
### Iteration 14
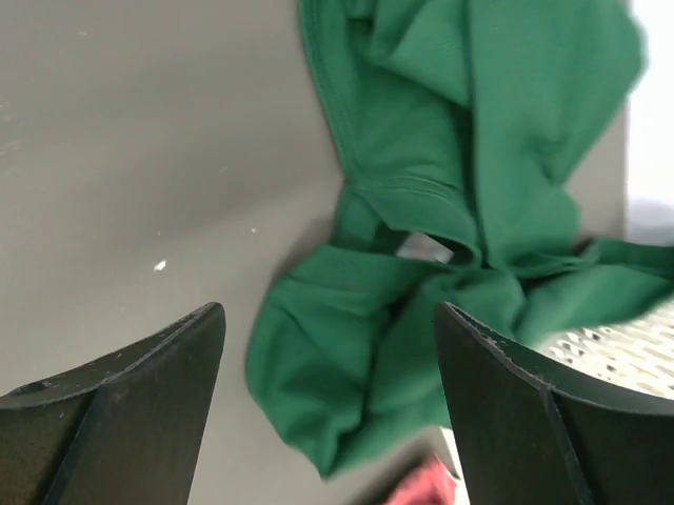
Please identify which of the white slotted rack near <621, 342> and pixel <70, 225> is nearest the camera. pixel <70, 225>
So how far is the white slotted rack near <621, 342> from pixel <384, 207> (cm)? 28.0 cm

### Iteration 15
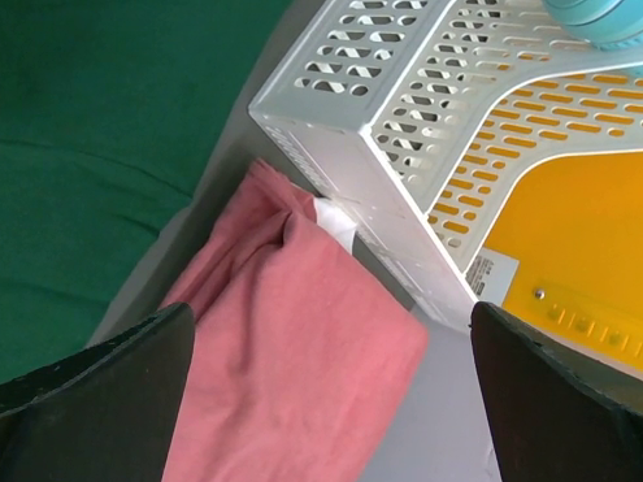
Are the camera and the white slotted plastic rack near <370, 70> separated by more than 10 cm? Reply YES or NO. YES
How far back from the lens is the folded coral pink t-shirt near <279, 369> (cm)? 29.7 cm
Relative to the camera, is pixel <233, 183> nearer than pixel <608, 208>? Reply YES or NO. YES

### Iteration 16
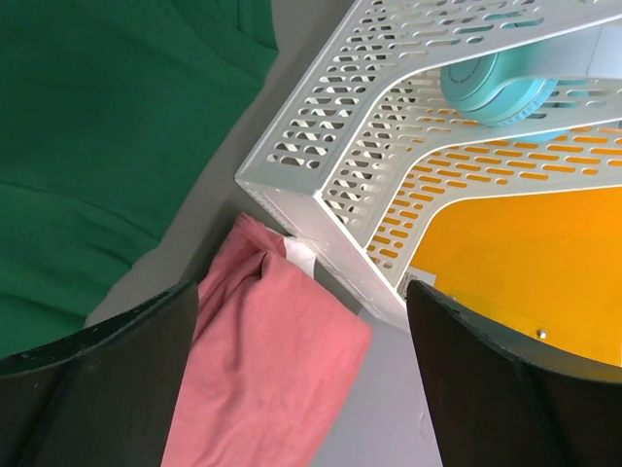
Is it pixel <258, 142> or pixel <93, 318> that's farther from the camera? pixel <258, 142>
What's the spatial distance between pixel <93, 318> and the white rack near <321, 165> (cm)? 18.4 cm
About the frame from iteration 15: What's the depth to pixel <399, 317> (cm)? 37.7 cm
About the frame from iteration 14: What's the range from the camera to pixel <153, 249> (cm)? 20.4 cm
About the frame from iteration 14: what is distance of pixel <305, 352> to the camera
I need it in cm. 24.5 cm
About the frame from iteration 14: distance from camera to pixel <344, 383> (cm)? 24.6 cm
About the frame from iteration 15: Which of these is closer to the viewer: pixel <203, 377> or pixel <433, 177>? pixel <203, 377>
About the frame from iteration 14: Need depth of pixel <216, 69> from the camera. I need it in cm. 19.4 cm
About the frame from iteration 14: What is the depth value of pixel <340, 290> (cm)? 23.8 cm
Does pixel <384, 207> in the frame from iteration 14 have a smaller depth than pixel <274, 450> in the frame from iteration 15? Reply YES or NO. YES
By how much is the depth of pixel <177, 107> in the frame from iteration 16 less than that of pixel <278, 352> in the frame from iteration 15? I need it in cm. 4.0 cm
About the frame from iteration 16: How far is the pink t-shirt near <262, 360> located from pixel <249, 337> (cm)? 3.3 cm
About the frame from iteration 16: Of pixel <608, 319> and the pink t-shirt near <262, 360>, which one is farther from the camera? pixel <608, 319>
